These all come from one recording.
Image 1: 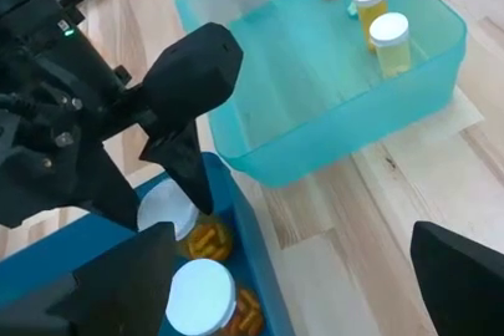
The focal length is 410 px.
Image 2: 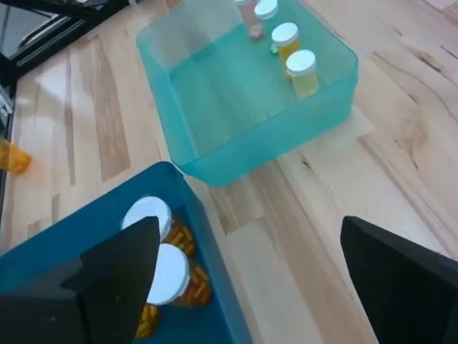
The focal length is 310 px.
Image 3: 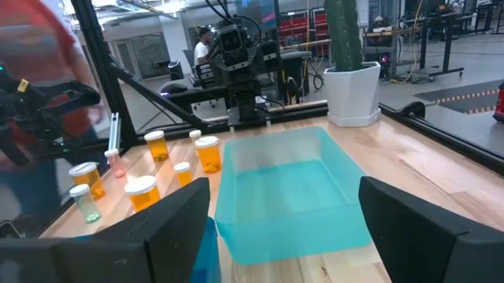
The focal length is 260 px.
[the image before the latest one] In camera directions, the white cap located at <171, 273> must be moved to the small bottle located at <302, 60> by 0.11 meters to the right, 0.18 meters up and 0.05 meters forward.
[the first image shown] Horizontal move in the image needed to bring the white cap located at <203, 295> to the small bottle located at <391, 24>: right.
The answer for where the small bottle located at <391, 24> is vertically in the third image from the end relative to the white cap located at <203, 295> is up.
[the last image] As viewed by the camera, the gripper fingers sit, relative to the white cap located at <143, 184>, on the right.
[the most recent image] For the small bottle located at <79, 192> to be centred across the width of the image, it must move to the right.
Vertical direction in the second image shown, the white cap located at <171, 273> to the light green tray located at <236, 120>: up.
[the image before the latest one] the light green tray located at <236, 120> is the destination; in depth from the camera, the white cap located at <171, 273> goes farther
